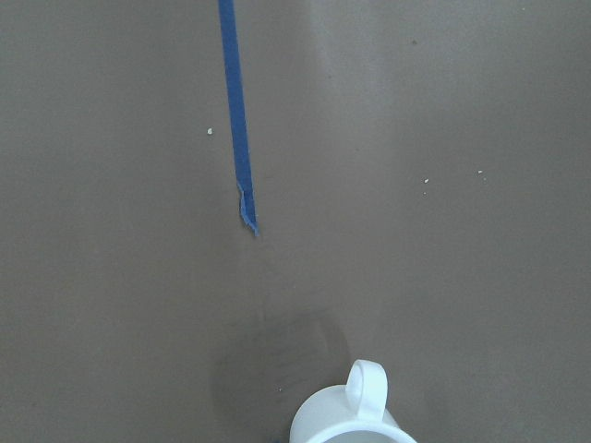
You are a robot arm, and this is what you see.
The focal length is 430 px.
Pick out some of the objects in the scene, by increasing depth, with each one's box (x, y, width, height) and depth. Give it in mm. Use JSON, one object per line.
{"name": "white mug", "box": [290, 360, 126, 83], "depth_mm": 216}
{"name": "blue tape strip", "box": [218, 0, 41, 235], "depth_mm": 267}

